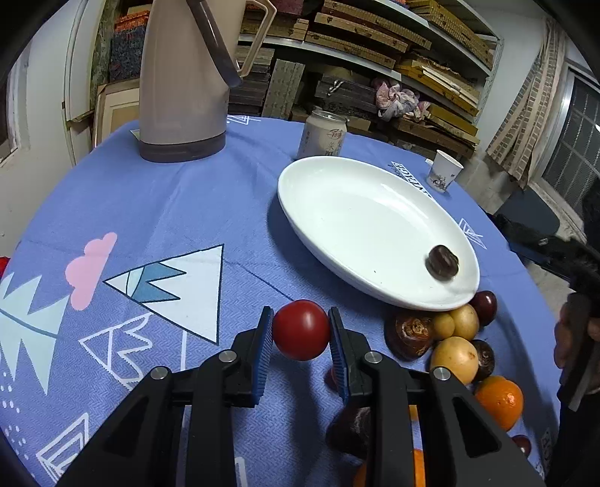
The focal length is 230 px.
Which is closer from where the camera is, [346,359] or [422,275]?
[346,359]

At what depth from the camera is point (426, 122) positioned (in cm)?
110.2

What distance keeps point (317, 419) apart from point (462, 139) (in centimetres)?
177.6

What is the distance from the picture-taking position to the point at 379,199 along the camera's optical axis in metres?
0.314

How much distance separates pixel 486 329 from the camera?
198mm

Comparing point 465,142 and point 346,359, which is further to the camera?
point 465,142

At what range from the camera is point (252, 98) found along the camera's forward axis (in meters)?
1.040

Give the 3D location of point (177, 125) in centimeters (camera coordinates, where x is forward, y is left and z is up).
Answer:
(25.3, 17.3, 18.2)

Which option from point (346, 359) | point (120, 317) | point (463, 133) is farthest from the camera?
point (463, 133)

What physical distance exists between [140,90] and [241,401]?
38.9cm

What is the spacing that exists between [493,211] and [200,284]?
179.4 centimetres

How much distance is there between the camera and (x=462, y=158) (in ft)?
4.501

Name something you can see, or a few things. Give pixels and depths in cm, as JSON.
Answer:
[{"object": "round red fruit", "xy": [301, 330], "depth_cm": 10.4}, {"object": "white plate", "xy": [338, 202], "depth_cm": 27.6}, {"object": "blue-clothed table", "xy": [158, 195], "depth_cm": 22.5}]

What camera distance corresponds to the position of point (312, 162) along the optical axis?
0.926 feet

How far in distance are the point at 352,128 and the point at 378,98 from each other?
0.826 feet

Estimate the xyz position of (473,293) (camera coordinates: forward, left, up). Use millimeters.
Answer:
(176, -168, -37)

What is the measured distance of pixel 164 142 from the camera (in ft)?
0.862

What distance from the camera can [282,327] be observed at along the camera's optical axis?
4.19 inches
